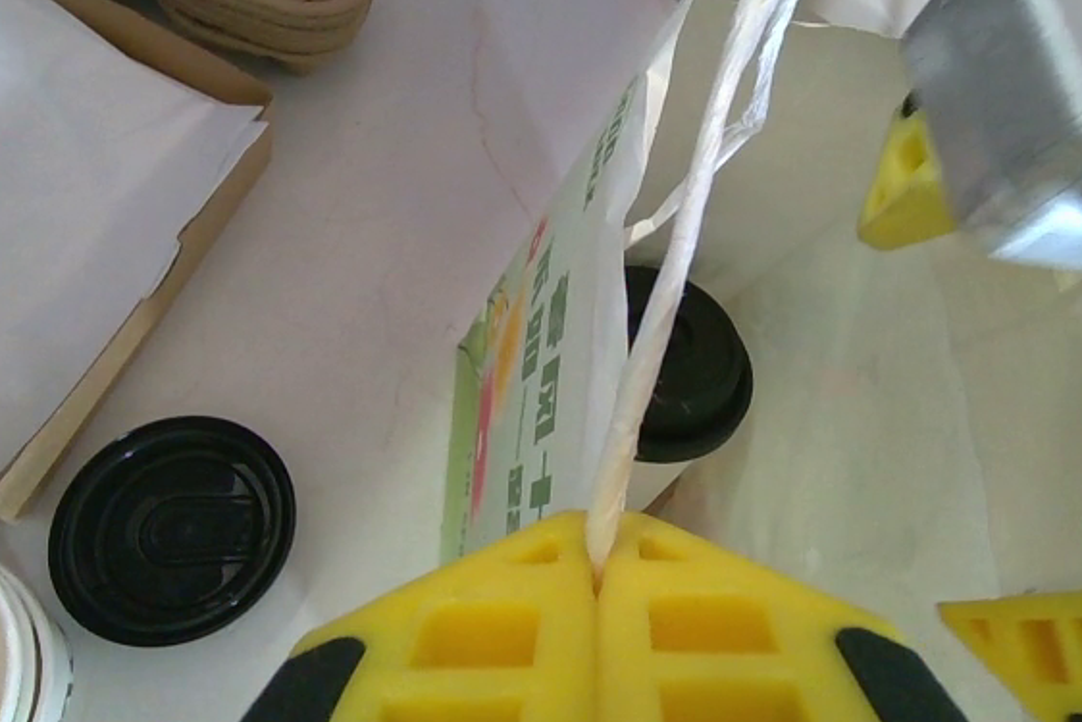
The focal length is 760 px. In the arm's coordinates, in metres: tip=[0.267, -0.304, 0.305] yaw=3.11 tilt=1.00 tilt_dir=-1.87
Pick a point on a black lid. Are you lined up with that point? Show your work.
Black lid: pixel (170, 538)
Going straight down, the gripper lands at: (358, 651)
Offset right in the picture ≈ -0.083 m
Offset up in the picture ≈ 0.041 m
Picture right, in the arm's axes = (cos(yaw), sin(yaw)) = (cos(3.11), sin(3.11)) = (-1.000, 0.032)
Picture up, in the arm's axes = (-sin(yaw), cos(yaw)) = (-0.032, -1.000)
Move = offset right * picture right + offset up * picture up = -0.083 * (-1.000, 0.032) + 0.041 * (-0.032, -1.000) = (0.082, -0.044) m
Target = tip + move = (0.267, -0.304) + (0.082, -0.044) = (0.349, -0.348) m
Distance to move = sqrt(0.082^2 + (-0.044)^2) = 0.093 m
Lined up (within 0.02 m)? 0.093 >= 0.02, so no
